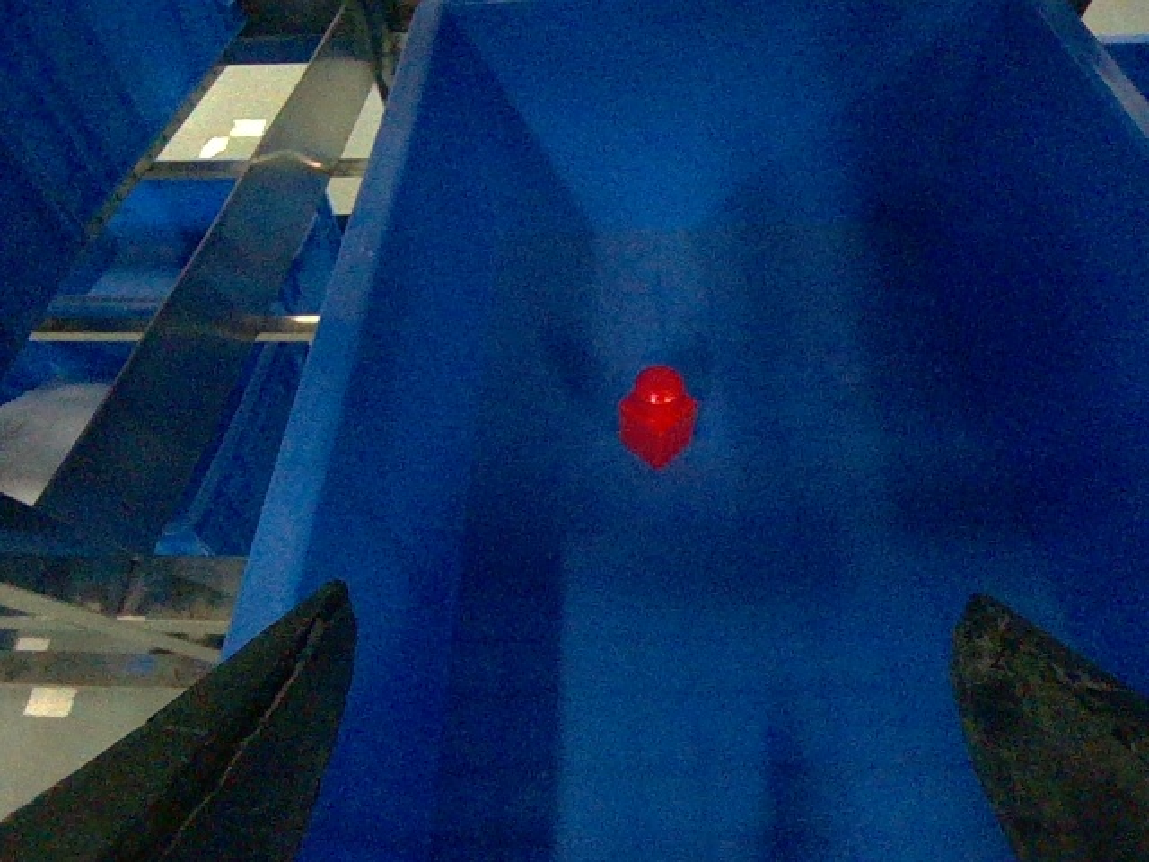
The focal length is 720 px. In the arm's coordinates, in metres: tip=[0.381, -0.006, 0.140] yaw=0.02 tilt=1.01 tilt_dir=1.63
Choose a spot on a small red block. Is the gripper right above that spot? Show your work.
Small red block: pixel (657, 415)
Going straight down, the gripper lands at: (643, 757)
Offset right in the picture ≈ 0.010 m
Offset up in the picture ≈ 0.168 m
Picture right, in the arm's axes = (cos(yaw), sin(yaw)) = (cos(0.02), sin(0.02)) = (1.000, 0.020)
Picture up, in the arm's axes = (-sin(yaw), cos(yaw)) = (-0.020, 1.000)
Move = offset right * picture right + offset up * picture up = 0.010 * (1.000, 0.020) + 0.168 * (-0.020, 1.000) = (0.007, 0.168) m
Goal = tip + move = (0.381, -0.006) + (0.007, 0.168) = (0.388, 0.162) m
Distance to move = sqrt(0.007^2 + 0.168^2) = 0.168 m
Lined up (within 0.02 m)? 0.168 >= 0.02, so no
